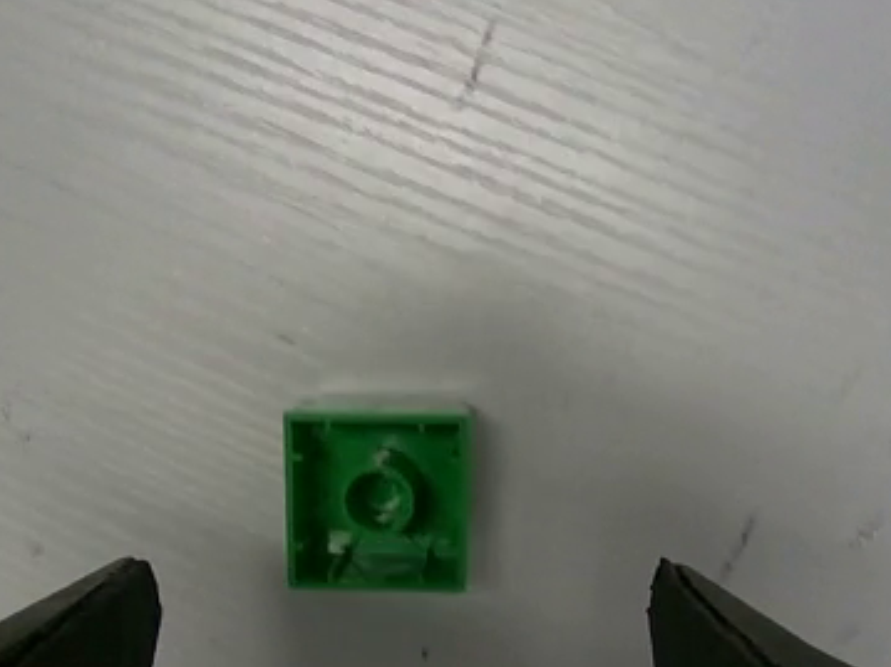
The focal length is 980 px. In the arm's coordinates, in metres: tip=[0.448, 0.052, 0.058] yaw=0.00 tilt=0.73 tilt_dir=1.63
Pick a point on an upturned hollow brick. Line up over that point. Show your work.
Upturned hollow brick: pixel (373, 502)
Where the gripper would land: (414, 550)
Offset right in the image ~ -0.007 m
Offset up in the image ~ 0.008 m
Image right, in the arm's axes = (cos(yaw), sin(yaw)) = (cos(0.00), sin(0.00)) = (1.000, 0.000)
Image up, in the arm's axes = (-sin(yaw), cos(yaw)) = (0.000, 1.000)
Move = offset right * image right + offset up * image up = -0.007 * (1.000, 0.000) + 0.008 * (0.000, 1.000) = (-0.007, 0.008) m
Goal = tip + move = (0.448, 0.052) + (-0.007, 0.008) = (0.441, 0.060) m
Distance to move = sqrt((-0.007)**2 + 0.008**2) = 0.011 m
Already lined up (within 0.02 m)? 0.011 < 0.02, so yes
